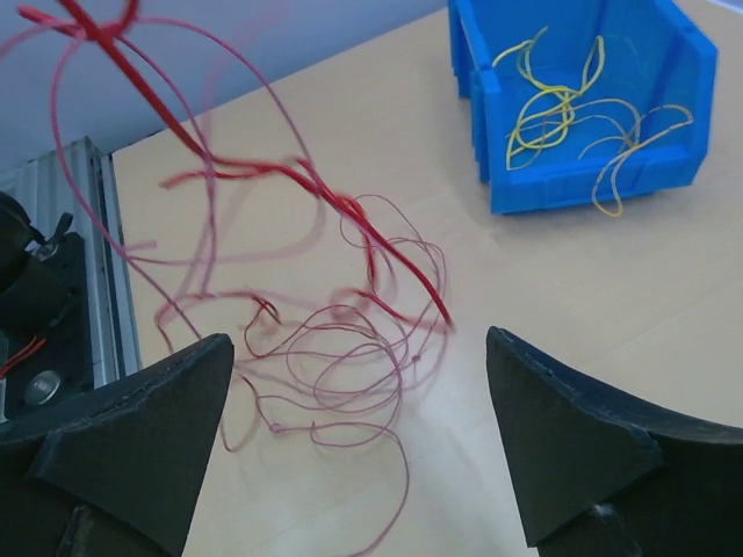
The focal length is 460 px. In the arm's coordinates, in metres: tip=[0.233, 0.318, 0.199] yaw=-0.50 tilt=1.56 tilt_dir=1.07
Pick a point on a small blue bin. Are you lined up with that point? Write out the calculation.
Small blue bin: pixel (662, 60)
Where the gripper would land if it went straight down: (414, 490)
Error right in the image ≈ 0.214 m
Error up in the image ≈ 0.262 m
Image right, in the arm's axes = (cos(yaw), sin(yaw)) = (cos(-0.50), sin(-0.50)) = (0.878, -0.479)
Image up, in the arm's axes = (-sin(yaw), cos(yaw)) = (0.479, 0.878)
Move = error right × image right + error up × image up = 0.214 × (0.878, -0.479) + 0.262 × (0.479, 0.878) = (0.313, 0.128) m
Goal = tip + move = (0.233, 0.318) + (0.313, 0.128) = (0.546, 0.446) m
Distance to move = √(0.313² + 0.128²) = 0.338 m
Lined up (within 0.02 m)? 0.338 ≥ 0.02, so no
